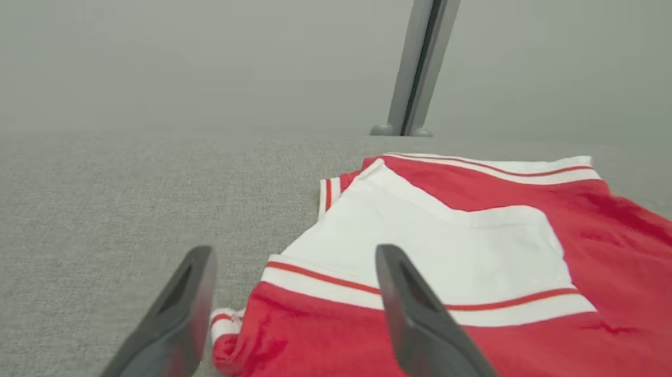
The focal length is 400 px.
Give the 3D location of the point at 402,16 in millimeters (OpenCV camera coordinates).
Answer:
(97, -253, 631)

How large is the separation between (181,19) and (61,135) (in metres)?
0.309

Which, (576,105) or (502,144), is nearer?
(502,144)

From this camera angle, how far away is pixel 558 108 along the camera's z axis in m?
0.727

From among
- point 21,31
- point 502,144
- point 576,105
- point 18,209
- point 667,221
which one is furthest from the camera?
point 576,105

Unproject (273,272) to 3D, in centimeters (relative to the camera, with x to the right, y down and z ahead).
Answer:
(-2.9, 4.0, 18.6)

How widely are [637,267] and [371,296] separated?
0.163 meters

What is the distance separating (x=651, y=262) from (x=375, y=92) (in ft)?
1.677

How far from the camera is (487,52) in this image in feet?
2.164

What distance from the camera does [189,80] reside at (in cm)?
63.7

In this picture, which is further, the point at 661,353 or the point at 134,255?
the point at 134,255

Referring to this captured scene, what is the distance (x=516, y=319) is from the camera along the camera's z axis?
0.186 metres

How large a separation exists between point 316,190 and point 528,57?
0.533 meters

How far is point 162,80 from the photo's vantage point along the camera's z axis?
2.071ft

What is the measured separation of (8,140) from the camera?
334mm

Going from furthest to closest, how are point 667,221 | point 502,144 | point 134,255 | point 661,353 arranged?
point 502,144
point 667,221
point 134,255
point 661,353

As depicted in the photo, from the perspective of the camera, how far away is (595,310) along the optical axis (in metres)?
0.190

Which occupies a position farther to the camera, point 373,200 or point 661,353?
point 373,200

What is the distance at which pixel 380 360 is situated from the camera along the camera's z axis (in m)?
0.163

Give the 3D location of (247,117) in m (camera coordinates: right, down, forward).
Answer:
(-0.150, -0.119, 0.685)

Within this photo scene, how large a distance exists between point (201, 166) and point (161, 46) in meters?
0.387

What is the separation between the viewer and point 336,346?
0.167m

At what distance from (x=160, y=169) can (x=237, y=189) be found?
0.066 metres
